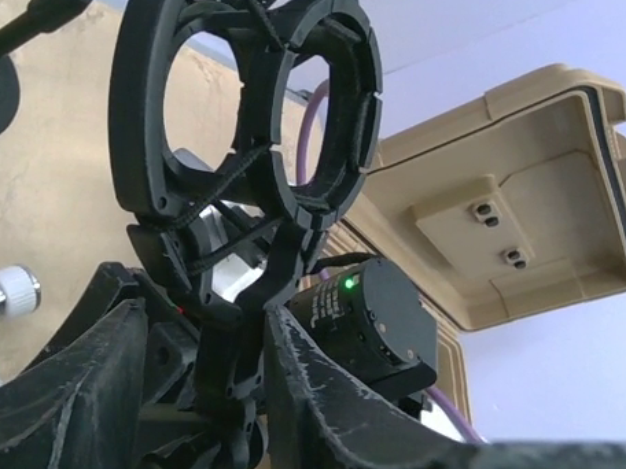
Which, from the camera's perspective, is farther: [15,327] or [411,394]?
[15,327]

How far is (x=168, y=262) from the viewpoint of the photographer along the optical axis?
5.04 inches

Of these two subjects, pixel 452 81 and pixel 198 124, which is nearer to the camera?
pixel 198 124

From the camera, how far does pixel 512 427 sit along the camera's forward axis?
36.53 inches

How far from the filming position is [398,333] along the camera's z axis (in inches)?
11.94

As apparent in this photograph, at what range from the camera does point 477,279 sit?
0.767m

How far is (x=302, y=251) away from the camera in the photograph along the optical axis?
0.157 meters

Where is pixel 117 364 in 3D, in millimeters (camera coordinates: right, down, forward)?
(-34, 23, 100)

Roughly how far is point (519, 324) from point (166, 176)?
34.99 inches

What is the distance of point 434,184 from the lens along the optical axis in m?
0.582

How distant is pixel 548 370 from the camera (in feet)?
2.992

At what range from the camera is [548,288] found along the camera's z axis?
80.2 centimetres

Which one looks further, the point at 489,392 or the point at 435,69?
the point at 435,69

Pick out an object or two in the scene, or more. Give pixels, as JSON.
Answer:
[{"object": "shock mount", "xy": [146, 89]}]

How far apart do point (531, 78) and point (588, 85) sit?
0.122 ft

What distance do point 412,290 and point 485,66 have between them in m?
0.754

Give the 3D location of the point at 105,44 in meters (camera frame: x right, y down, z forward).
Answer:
(-0.219, -0.200, 0.592)

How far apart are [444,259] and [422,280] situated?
0.035 m
